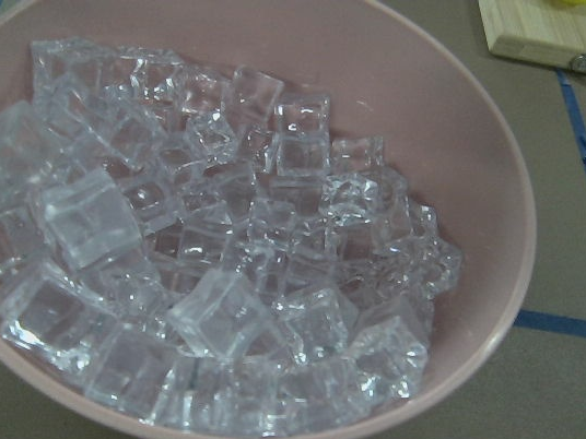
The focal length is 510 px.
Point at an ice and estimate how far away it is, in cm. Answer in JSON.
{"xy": [89, 218], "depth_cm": 16.6}
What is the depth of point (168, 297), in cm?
16.8
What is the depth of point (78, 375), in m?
0.136
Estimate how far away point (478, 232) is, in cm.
19.9
